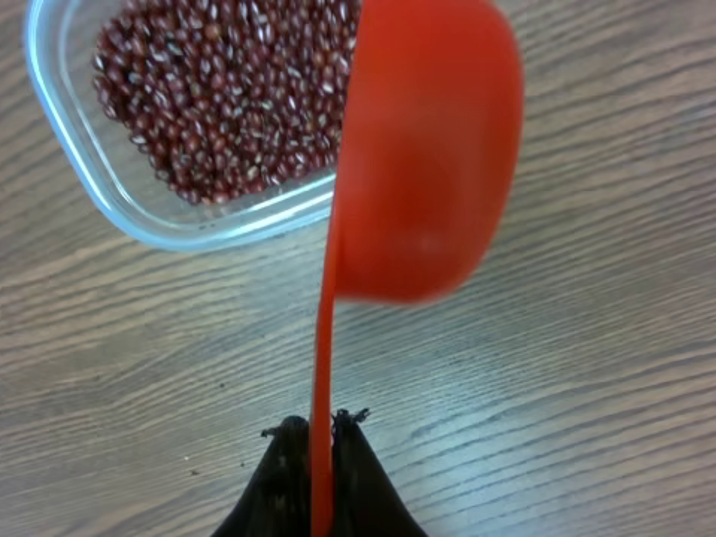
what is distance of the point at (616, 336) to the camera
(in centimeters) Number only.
26.7
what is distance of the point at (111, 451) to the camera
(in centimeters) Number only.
29.4
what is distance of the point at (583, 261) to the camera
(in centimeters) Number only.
25.7
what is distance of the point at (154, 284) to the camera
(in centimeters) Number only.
26.6
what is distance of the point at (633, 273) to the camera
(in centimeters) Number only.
25.8
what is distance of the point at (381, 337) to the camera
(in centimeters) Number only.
27.1
